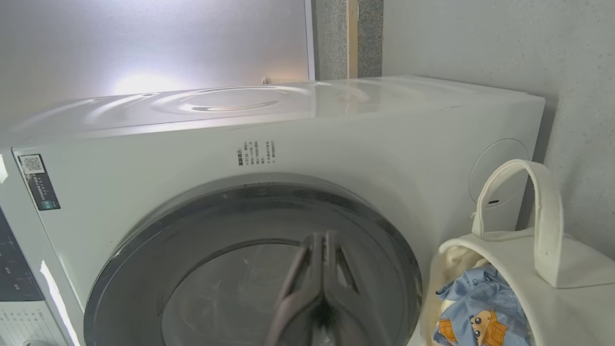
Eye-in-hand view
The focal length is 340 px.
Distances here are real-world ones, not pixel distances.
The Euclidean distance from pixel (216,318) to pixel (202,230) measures 19.1 cm.
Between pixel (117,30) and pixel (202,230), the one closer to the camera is pixel (202,230).
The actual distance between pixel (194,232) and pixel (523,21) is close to 61.2 cm.
